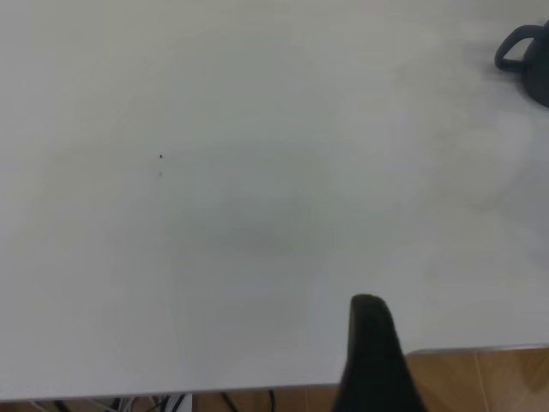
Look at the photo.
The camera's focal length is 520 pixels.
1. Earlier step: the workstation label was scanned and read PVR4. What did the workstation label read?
PVR4
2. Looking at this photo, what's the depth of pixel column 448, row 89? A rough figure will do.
583 millimeters.
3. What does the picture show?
A mostly bare white tabletop seen from above, with a dark mug at the upper right edge, a black gripper finger at the bottom, and some cables below the table.
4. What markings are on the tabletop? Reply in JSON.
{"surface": "white tabletop", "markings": "small dark specks"}
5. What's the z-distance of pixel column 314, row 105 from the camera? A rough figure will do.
575 millimeters.
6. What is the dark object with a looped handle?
A mug
